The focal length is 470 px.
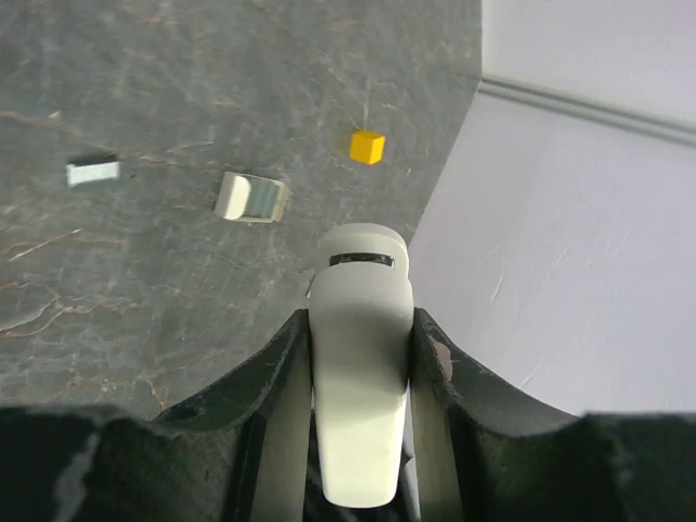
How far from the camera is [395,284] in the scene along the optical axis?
0.445ft

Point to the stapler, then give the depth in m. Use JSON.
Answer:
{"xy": [361, 370], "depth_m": 0.134}

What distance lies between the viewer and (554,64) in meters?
0.775

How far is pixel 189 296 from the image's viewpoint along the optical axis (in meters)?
0.330

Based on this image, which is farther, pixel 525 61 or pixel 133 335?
pixel 525 61

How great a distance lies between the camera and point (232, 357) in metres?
0.410

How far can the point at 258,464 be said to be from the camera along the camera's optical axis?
7.2 cm

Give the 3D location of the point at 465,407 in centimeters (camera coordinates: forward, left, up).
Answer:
(7.6, -1.9, -2.4)

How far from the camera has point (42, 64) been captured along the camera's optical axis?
0.194m

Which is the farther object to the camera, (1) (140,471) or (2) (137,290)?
(2) (137,290)

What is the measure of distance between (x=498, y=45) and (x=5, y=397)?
82.6cm

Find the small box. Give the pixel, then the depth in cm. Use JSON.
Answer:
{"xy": [249, 196], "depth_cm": 32.7}

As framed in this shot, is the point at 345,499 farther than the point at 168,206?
No

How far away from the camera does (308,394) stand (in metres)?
0.125

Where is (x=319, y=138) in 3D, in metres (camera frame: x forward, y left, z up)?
(0.410, 0.025, 0.106)

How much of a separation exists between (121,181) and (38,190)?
0.042 m

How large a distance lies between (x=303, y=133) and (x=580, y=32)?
54.9cm

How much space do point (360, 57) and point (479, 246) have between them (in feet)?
1.570

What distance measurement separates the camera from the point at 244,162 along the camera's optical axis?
329mm
